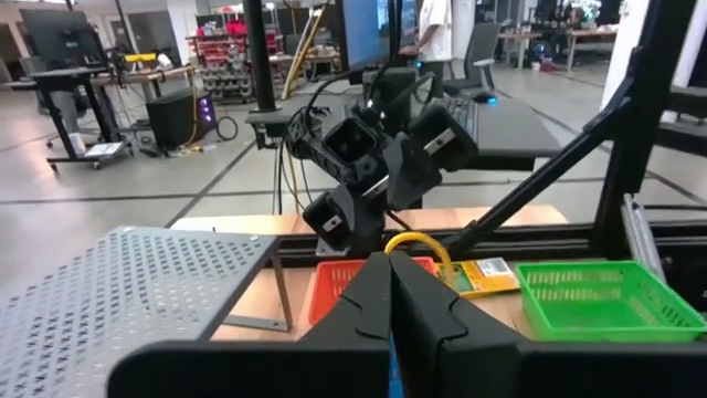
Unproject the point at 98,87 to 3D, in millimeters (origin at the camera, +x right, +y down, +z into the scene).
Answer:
(-2869, -1272, 3936)

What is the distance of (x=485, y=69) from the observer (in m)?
3.202

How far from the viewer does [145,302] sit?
0.310 metres

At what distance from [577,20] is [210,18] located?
473.9cm

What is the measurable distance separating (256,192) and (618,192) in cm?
274.4

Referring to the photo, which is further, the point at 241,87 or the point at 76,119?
the point at 241,87

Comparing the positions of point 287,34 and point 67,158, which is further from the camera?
point 287,34

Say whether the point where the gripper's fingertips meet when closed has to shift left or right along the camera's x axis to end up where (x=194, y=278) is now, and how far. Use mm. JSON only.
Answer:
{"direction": "left", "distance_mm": 163}

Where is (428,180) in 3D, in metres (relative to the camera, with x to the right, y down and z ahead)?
(0.067, -0.020, 0.335)

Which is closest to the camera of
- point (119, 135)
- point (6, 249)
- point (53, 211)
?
point (6, 249)

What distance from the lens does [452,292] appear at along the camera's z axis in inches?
3.04

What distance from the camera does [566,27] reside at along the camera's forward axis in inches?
177.57

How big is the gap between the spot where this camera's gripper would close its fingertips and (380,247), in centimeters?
45.3

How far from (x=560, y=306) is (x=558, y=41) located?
208.34 inches

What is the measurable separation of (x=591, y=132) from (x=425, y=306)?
1.636ft

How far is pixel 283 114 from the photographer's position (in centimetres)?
95.4

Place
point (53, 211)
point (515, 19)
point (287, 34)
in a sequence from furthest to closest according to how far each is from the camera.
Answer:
point (287, 34)
point (515, 19)
point (53, 211)

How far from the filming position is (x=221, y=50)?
4.837m

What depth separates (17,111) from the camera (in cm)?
515.0

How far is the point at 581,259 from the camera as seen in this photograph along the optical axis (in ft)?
1.773

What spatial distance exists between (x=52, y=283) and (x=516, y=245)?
0.581 m

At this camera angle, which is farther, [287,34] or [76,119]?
[287,34]

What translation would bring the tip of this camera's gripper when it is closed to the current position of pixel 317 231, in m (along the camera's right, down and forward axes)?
(-0.053, 0.013, 0.281)

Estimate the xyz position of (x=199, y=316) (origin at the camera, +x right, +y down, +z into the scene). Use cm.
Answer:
(-12.8, 9.3, 29.0)

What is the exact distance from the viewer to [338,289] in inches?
19.32

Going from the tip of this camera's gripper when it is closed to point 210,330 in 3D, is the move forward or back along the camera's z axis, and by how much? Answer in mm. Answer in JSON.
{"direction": "forward", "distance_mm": 174}

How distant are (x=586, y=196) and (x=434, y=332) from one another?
2.799 m
